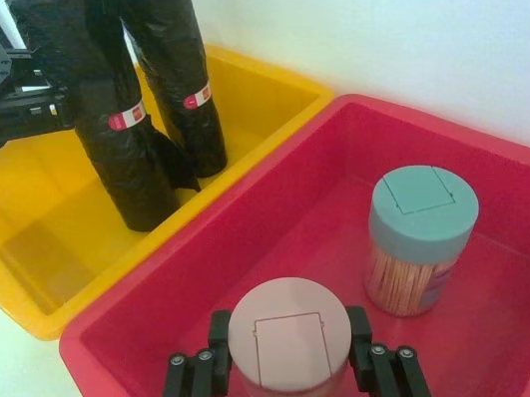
(1) How wide is the pink-lidded jar at 288,341, so I know how far to open the claw in cm?
Solution: About 4.7cm.
(2) Depth reading at the pink-lidded jar at 288,341 in cm?
Solution: About 14.8cm.
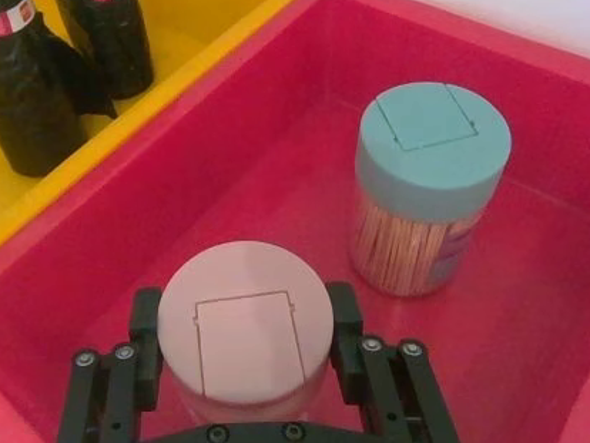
(3) Depth reading at the pink-lidded jar at 241,314 in cm?
Solution: About 15.1cm.
